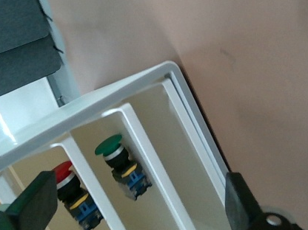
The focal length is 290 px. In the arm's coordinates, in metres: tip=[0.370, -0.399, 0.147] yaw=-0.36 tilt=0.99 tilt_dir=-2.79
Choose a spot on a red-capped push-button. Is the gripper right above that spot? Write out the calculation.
Red-capped push-button: at (63, 174)
Where the gripper would land: (283, 77)
Gap right in the image ≈ -0.134 m
Gap up in the image ≈ -0.125 m
Image right, in the arm's axes = (cos(yaw), sin(yaw)) = (cos(-0.36), sin(-0.36)) = (0.936, -0.352)
Image up, in the arm's axes = (-sin(yaw), cos(yaw)) = (0.352, 0.936)
Move = gap right * image right + gap up * image up = -0.134 * (0.936, -0.352) + (-0.125) * (0.352, 0.936) = (-0.169, -0.070) m
Target = tip + move = (0.370, -0.399) + (-0.169, -0.070) = (0.201, -0.469) m
Length of the move = sqrt((-0.169)^2 + (-0.070)^2) = 0.183 m
Lined up (within 0.02 m)? 0.183 >= 0.02, so no
